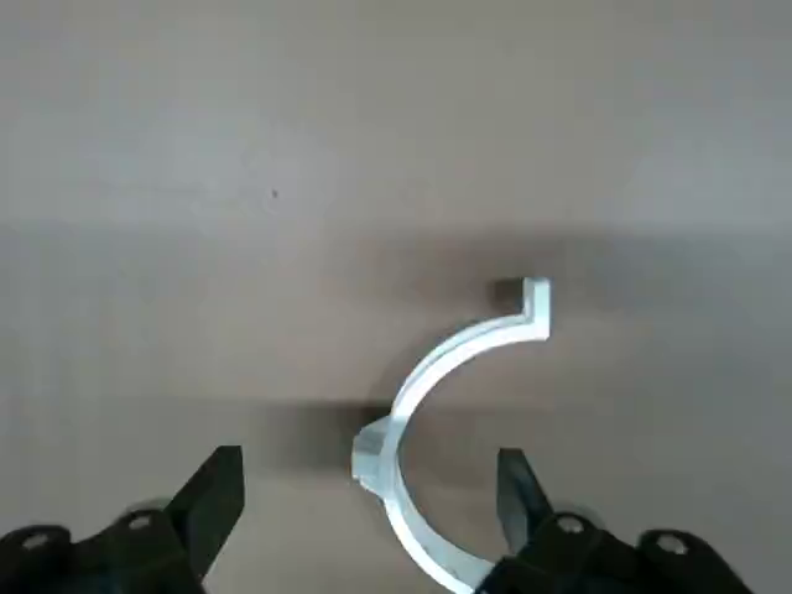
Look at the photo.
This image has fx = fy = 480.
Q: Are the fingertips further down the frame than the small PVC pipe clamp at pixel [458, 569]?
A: No.
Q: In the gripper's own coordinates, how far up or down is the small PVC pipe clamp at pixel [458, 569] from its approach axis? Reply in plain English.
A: The TCP, moving up or down in gripper coordinates to center on the small PVC pipe clamp at pixel [458, 569], needs to go 63 mm down.
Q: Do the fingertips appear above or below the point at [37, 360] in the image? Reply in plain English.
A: In the image, the fingertips are below the point at [37, 360].
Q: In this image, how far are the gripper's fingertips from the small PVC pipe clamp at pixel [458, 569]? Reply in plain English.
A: The gap from the gripper tips to the small PVC pipe clamp at pixel [458, 569] is around 78 mm.
